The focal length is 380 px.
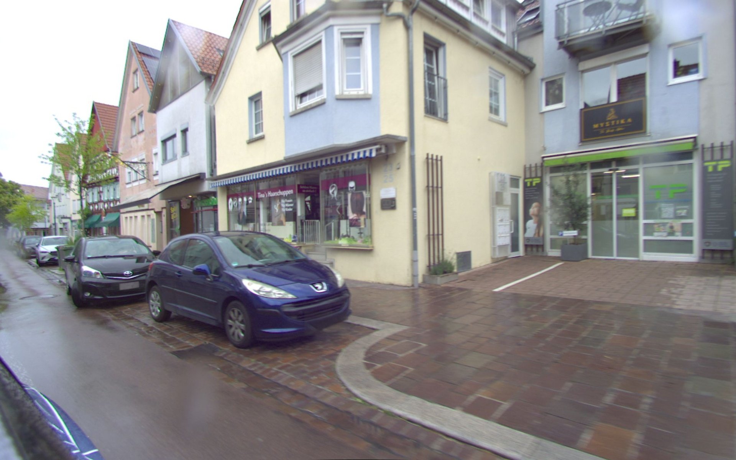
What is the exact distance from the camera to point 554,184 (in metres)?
12.1

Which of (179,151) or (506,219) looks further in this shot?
(179,151)

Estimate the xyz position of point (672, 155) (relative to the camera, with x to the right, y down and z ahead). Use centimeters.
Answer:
(822, -188, 1013)

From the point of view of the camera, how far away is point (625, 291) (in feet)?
23.1

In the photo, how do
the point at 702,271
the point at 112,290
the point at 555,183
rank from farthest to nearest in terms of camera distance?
the point at 555,183, the point at 702,271, the point at 112,290

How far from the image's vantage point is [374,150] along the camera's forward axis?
8.60m

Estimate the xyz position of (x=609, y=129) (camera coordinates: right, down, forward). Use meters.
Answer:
(7.13, -2.78, 11.02)

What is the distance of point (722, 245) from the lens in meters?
9.29

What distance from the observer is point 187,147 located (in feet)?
59.1

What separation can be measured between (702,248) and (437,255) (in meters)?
6.95

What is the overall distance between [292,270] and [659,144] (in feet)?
33.8

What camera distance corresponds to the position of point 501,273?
31.9 feet

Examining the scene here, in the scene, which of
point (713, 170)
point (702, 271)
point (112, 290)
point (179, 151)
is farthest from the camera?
point (179, 151)

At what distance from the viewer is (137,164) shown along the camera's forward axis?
25.0 meters

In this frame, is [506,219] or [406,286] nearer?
[406,286]

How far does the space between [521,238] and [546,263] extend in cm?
203

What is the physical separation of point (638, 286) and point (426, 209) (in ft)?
14.3

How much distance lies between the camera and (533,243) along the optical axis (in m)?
12.5

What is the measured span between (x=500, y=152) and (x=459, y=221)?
119 inches

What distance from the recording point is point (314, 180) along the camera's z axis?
13.4 metres

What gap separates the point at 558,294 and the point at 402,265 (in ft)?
10.4

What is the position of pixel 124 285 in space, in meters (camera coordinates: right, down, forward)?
(-5.01, 1.17, 8.07)

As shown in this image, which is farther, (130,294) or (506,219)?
(506,219)
